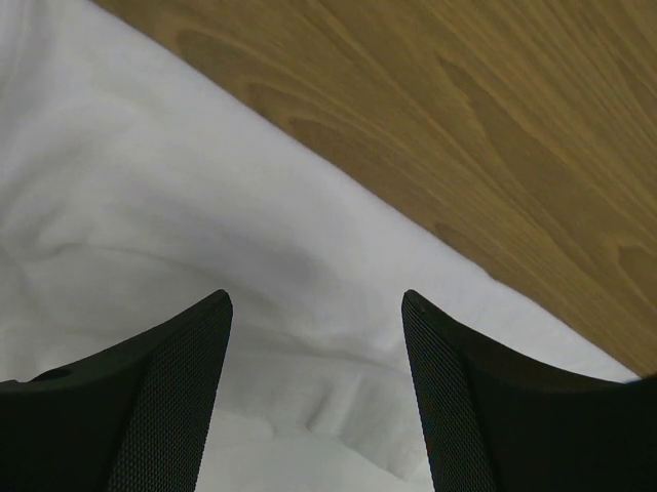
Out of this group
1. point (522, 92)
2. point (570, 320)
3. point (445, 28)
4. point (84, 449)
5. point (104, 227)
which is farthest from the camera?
point (570, 320)

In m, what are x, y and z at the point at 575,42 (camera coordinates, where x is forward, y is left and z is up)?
(0.244, -0.150, 0.128)

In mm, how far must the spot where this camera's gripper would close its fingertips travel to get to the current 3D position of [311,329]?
40

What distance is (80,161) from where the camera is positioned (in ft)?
0.48

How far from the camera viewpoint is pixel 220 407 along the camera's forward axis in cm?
17.1

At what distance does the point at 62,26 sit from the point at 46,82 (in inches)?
0.81

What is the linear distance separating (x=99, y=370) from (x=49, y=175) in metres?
0.10

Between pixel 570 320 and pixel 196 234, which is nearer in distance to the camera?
pixel 196 234

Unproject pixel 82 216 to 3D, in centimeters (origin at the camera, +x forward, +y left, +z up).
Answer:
(14.6, 9.1, 1.3)

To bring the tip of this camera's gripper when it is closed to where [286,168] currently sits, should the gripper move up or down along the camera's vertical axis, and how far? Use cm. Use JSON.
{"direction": "up", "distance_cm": 5.5}

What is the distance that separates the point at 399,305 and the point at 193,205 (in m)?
0.11

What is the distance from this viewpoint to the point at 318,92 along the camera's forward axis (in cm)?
18.7

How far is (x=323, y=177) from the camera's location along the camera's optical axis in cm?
18.1

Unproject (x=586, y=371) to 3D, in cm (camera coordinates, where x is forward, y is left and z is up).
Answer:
(27.3, -17.6, -8.3)

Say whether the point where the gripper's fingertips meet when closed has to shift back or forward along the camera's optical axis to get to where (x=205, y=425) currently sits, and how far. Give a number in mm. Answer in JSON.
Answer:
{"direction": "back", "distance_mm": 27}

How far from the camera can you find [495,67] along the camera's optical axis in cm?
22.3

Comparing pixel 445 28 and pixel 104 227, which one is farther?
pixel 445 28

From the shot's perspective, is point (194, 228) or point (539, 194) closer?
point (194, 228)

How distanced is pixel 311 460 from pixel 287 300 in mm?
86

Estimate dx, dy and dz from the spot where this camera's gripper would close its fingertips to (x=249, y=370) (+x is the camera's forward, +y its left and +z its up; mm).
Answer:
(23, 28, -33)

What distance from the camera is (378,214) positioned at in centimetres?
19.3

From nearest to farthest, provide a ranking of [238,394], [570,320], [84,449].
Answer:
[84,449] < [238,394] < [570,320]

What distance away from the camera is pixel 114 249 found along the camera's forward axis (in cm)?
15.2

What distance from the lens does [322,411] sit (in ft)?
0.58

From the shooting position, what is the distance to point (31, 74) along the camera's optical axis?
0.14 meters

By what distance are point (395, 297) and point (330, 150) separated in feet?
0.26

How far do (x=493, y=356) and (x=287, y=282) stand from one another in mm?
108
